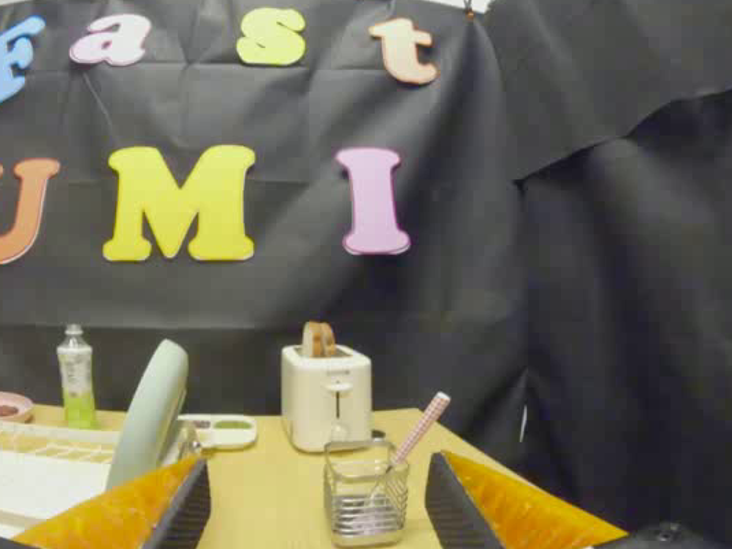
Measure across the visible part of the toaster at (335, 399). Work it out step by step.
Physical size: about 13.3 cm
Endpoints: (282, 399), (370, 399)
Apparent size = 370 - 282 = 88 px
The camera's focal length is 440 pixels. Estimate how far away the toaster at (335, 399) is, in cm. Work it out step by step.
Depth = focal length * physical size / apparent size = 440 * 13.3 / 88 = 66.5 cm
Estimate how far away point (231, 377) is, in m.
0.948
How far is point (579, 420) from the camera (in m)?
0.869
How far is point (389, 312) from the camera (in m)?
1.042
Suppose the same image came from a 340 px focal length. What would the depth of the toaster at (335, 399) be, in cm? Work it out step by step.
Depth = focal length * physical size / apparent size = 340 * 13.3 / 88 = 51.4 cm
